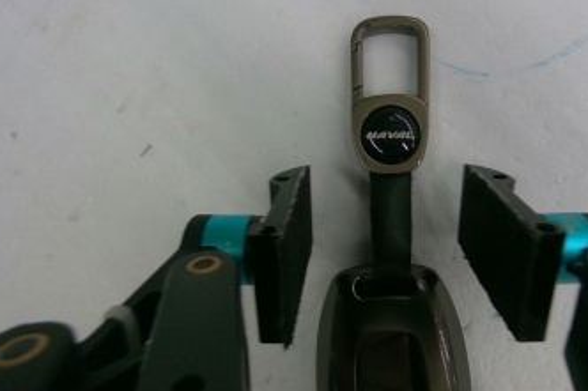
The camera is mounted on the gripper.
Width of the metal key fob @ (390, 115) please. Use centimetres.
2.1
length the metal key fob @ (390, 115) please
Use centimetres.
4.3
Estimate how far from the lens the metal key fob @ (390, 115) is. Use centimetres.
10.4
